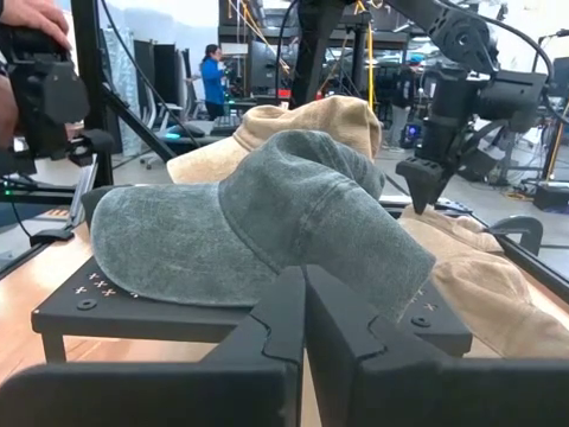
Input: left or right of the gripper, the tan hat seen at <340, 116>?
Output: right
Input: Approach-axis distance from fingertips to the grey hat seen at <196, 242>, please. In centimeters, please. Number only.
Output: 9.8
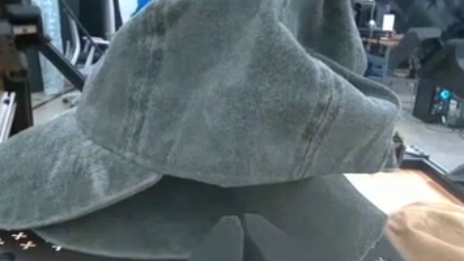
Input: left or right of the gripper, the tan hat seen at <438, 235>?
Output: right
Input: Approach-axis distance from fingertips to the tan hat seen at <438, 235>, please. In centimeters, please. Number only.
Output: 24.9
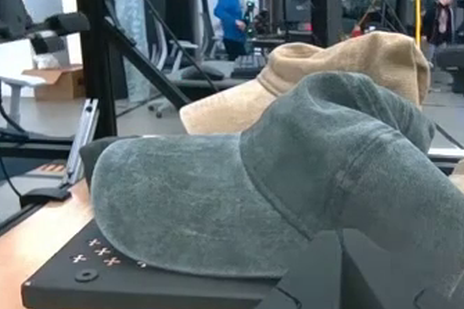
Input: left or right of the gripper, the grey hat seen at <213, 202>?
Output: left
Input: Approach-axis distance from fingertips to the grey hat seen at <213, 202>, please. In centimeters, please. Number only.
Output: 9.8
